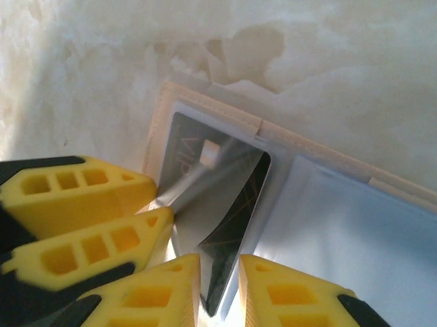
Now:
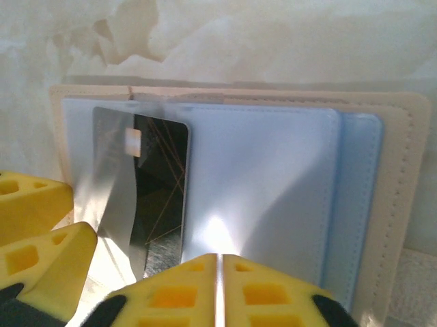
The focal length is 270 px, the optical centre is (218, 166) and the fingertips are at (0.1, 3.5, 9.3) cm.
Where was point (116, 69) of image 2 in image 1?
[221, 89]
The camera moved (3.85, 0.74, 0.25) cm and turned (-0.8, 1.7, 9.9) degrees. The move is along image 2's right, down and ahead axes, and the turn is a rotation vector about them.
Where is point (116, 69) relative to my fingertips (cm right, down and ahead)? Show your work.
In image 1: (221, 89)
Lens distortion: small
Corrected for the turn = (221, 89) rotated by (0.8, -1.7, -9.9) degrees = (199, 86)
Shift in x = 199 - 116 = 83 px
Pixels from centre = 199 - 218 = -19 px
Depth = (focal length * move right - pixels from centre * move ahead) / shift = (270 * 3.85 - (-19) * 0.25) / 83 = (1039.5 - (-4.75)) / 83 = 1044.25 / 83 = 12.6 cm
Right of the camera = (x - centre x) * depth / focal length = (116 - 218) * 12.6 / 270 = -4.8 cm
Down from the camera = (y - centre y) * depth / focal length = (69 - 166) * 12.6 / 270 = -4.5 cm
From the fingertips = (right, down, depth) - fingertips = (-4.8, -4.5, 12.6) - (0.1, 3.5, 9.3) = (-4.9, -8.0, 3.3) cm
Between the fingers? no
